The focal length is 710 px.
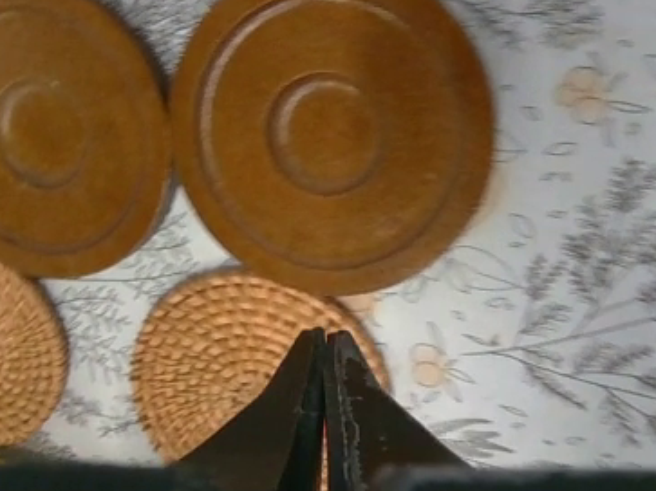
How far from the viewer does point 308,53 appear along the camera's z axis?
22.5 cm

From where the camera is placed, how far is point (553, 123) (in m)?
0.222

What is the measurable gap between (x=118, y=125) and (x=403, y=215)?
0.344 ft

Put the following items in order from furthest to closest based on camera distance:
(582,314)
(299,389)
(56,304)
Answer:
(56,304), (582,314), (299,389)

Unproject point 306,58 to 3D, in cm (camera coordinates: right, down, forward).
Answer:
(-0.7, -6.0, 22.6)

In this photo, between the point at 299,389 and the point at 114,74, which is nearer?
the point at 299,389

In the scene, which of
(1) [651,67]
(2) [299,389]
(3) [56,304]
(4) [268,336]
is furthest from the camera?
(3) [56,304]

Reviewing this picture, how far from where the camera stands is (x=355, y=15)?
217 millimetres

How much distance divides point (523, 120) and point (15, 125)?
181 mm

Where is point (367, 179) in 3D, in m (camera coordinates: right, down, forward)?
(0.013, -0.022, 0.232)

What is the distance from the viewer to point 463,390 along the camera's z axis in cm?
25.7

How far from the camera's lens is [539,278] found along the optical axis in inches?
9.35

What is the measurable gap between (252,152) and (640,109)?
12.4cm

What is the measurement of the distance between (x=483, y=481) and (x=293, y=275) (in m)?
0.215

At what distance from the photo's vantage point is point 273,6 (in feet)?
0.731

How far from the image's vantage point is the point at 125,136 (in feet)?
0.818

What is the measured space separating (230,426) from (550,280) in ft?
0.557

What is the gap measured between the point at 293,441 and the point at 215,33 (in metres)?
0.174

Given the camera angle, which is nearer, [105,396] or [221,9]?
[221,9]

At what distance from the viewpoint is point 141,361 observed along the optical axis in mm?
283

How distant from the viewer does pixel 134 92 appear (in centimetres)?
24.2

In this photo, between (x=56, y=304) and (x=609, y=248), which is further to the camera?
(x=56, y=304)

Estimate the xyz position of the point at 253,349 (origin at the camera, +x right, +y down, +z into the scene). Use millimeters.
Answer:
(-28, 39, 267)
